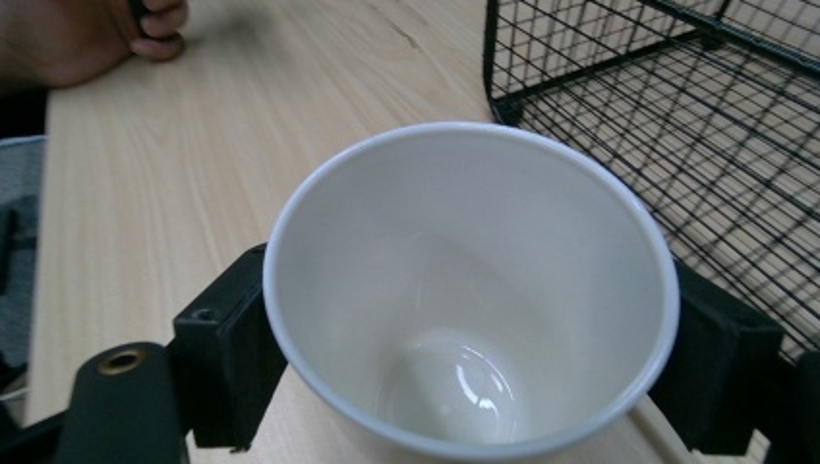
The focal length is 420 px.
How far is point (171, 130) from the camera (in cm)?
27.7
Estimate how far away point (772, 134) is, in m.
0.246
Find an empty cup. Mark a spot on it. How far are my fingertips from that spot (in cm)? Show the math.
Where the fingertips would meet: pixel (442, 256), depth: about 11.2 cm
Empty cup: pixel (465, 290), depth: about 11.8 cm
Forward = object depth - fingertip depth = 11.8 - 11.2 = 0.6 cm
Right of the fingertips: about 0.7 cm
Down from the fingertips: about 1.0 cm
Total distance = sqrt(forward^2 + right^2 + down^2) = sqrt(0.6^2 + 0.7^2 + 1.0^2) = 1.4 cm
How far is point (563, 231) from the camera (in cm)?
8.7
